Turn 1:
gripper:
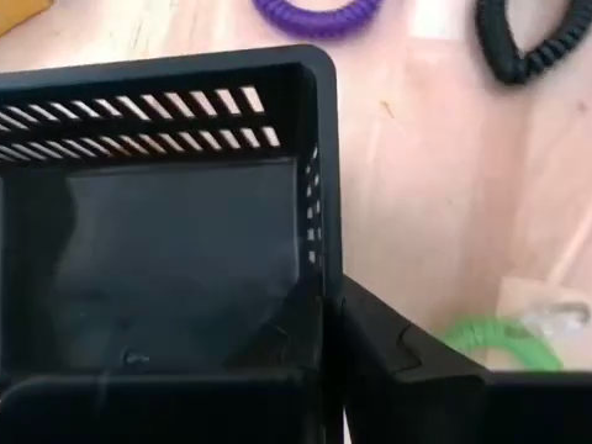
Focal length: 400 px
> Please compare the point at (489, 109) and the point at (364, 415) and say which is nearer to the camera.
Pretty sure it's the point at (364, 415).
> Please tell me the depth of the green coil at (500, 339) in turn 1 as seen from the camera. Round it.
Its depth is about 13 cm.
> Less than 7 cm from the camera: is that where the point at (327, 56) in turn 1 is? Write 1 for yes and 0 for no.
0
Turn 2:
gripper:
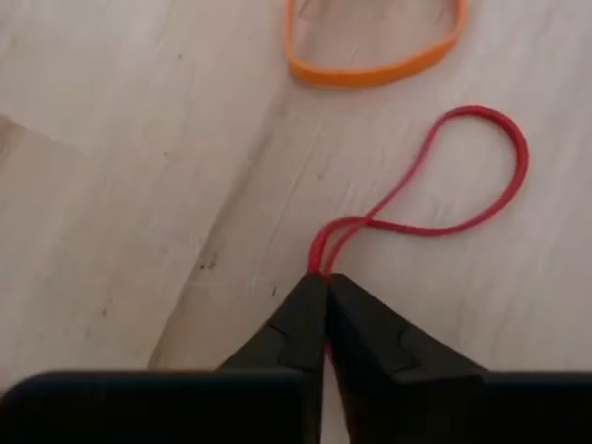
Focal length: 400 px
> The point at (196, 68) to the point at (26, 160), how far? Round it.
6 cm or so.
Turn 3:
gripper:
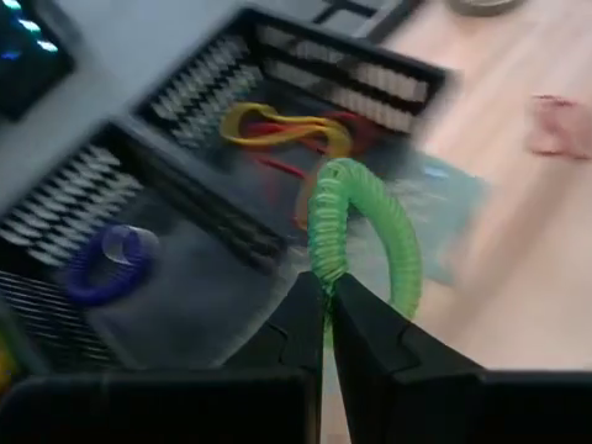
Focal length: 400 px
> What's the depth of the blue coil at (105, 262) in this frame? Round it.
25 cm or so.
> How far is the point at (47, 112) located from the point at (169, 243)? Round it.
Estimated: 221 cm.
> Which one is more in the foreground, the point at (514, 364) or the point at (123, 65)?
The point at (514, 364) is closest.
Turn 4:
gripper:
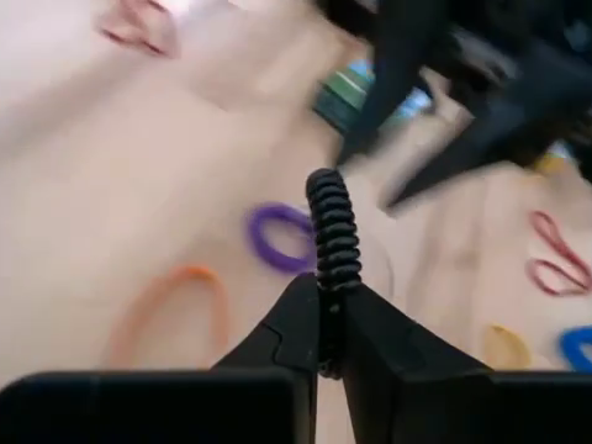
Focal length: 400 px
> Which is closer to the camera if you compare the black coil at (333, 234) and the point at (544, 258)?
The closer one is the black coil at (333, 234).
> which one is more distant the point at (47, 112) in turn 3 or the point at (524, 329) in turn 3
The more distant is the point at (47, 112) in turn 3.
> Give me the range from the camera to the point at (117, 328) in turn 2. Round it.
11 cm, roughly.
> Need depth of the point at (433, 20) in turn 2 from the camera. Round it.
Maybe 11 cm.
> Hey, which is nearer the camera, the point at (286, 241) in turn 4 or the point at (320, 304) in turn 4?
The point at (320, 304) in turn 4, it seems.
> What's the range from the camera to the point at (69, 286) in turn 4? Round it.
Maybe 19 cm.
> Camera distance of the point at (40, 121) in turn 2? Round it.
I'd say 11 cm.
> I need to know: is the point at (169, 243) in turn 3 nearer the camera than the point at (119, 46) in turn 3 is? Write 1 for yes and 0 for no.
1
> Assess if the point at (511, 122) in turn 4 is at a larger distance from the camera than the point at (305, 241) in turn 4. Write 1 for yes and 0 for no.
0
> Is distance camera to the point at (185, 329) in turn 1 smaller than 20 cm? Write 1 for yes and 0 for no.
1
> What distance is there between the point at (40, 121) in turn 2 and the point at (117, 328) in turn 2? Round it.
Straight line: 6 cm.
